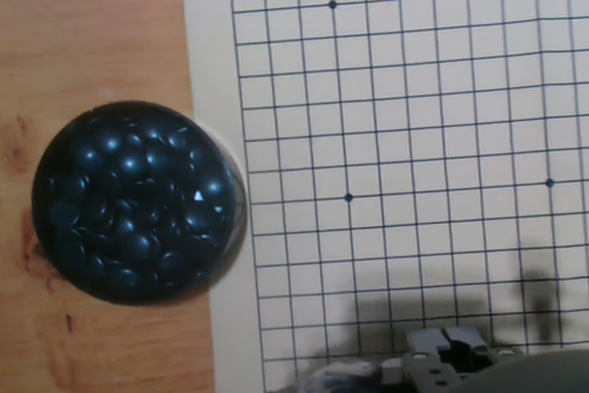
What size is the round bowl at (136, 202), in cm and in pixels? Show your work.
True size ~ 13.3 cm
Edge pixels: (58, 132), (210, 276)
Size in the image = sqrt((210 - 58)**2 + (276 - 132)**2) = 209 px
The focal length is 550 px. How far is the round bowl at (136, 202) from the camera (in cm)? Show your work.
Depth = focal length * true size / size in the image = 550 * 13.3 / 209 = 35.0 cm
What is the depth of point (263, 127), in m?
0.39
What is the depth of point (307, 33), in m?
0.39
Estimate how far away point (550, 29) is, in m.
0.39
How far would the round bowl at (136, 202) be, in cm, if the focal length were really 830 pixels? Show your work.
Depth = focal length * true size / size in the image = 830 * 13.3 / 209 = 52.8 cm
